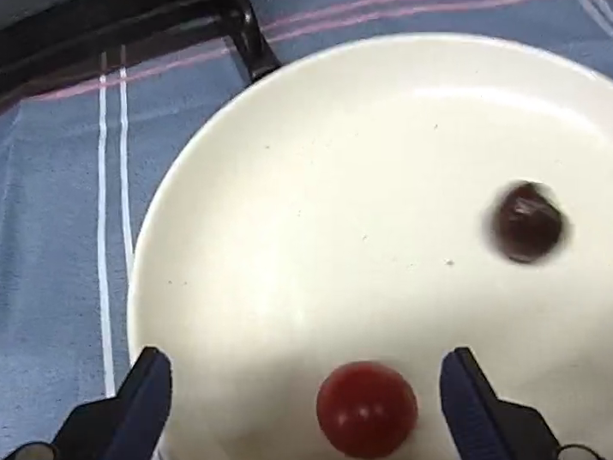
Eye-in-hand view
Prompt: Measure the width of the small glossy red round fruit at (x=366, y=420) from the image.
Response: 3.2 centimeters

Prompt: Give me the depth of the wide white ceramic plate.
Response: 23.7 centimeters

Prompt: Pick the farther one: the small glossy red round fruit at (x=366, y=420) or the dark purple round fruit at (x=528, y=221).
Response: the dark purple round fruit

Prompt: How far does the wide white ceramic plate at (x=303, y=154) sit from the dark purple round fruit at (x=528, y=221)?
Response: 10.2 centimeters

